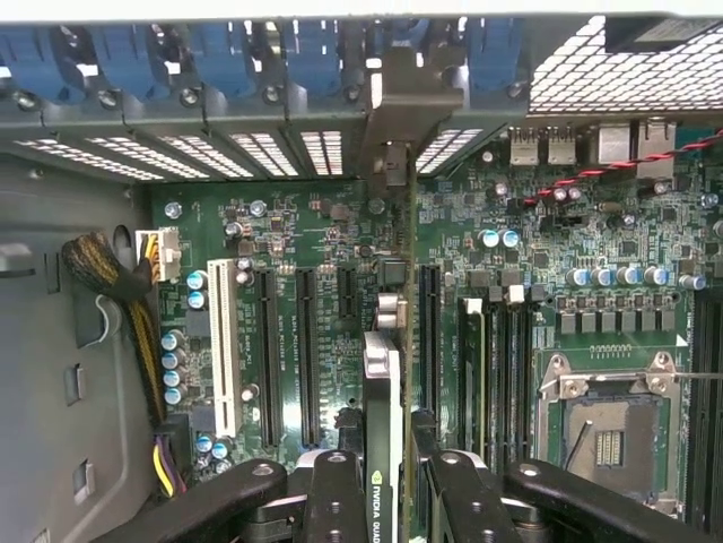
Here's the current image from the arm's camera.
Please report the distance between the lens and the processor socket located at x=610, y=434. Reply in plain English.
About 9.2 inches.
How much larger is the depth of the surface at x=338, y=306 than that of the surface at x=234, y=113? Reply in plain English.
My estimate is 4.3 inches.
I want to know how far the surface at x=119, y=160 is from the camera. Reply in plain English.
I'd say 6.1 inches.
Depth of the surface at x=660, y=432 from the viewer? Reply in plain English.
Approximately 9.2 inches.
